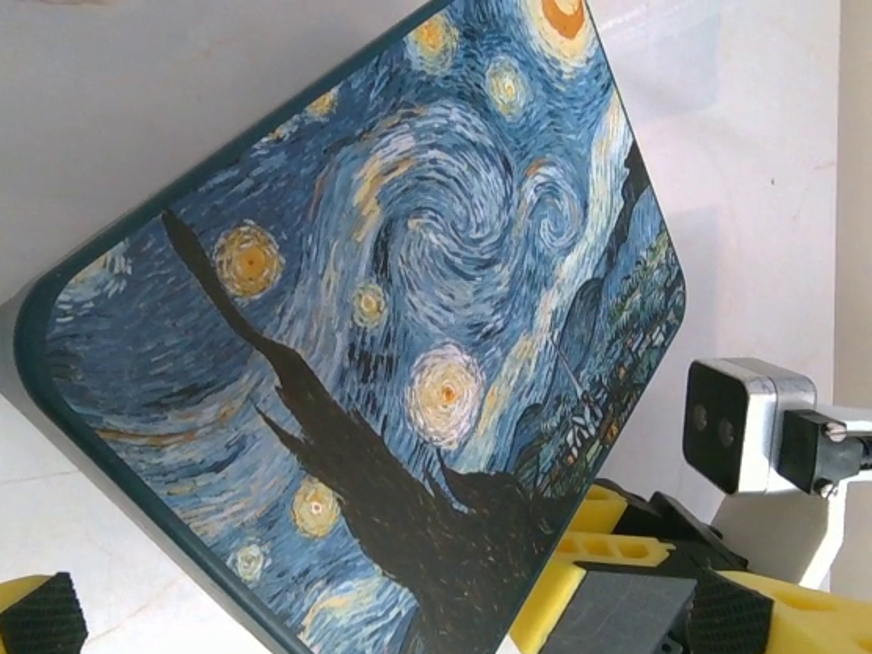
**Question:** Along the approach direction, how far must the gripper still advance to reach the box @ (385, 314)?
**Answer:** About 5.1 centimeters.

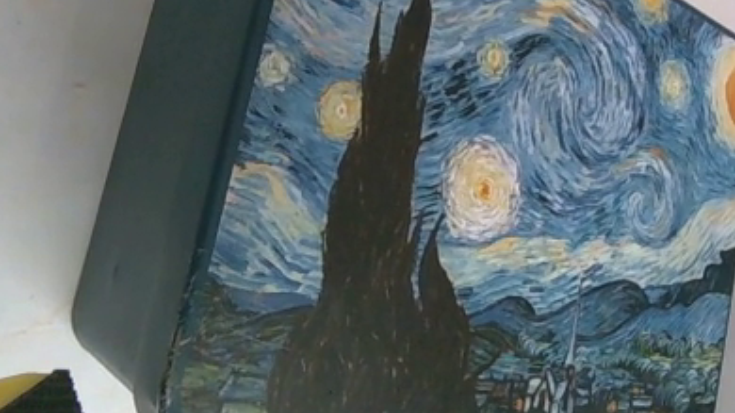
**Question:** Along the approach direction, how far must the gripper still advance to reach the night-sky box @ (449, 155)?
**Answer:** About 7.1 centimeters.

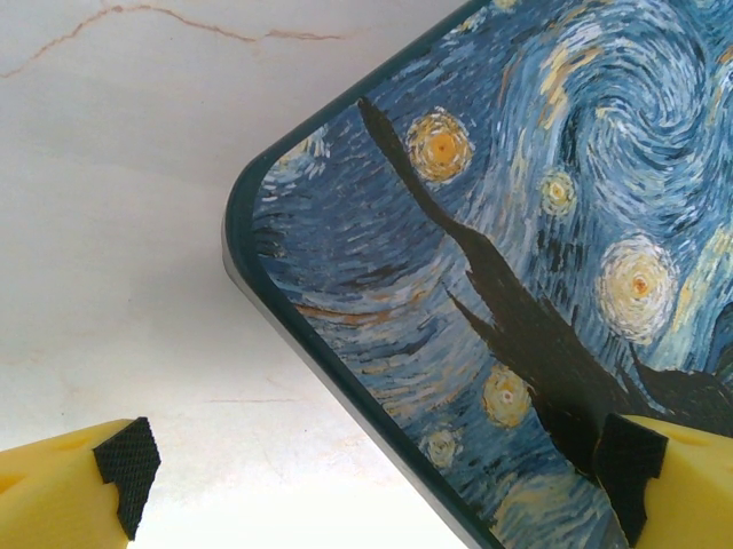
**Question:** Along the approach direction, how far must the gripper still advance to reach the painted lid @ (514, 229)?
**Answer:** About 3.0 centimeters.

